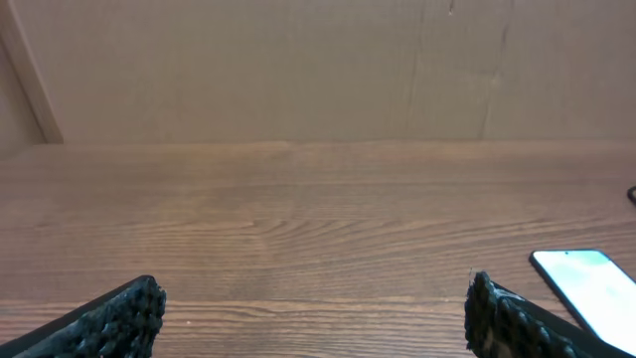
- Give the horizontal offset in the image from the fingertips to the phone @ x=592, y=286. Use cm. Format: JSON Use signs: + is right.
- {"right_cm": 26.0}
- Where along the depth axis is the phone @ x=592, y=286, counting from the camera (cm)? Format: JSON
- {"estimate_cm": 30.2}
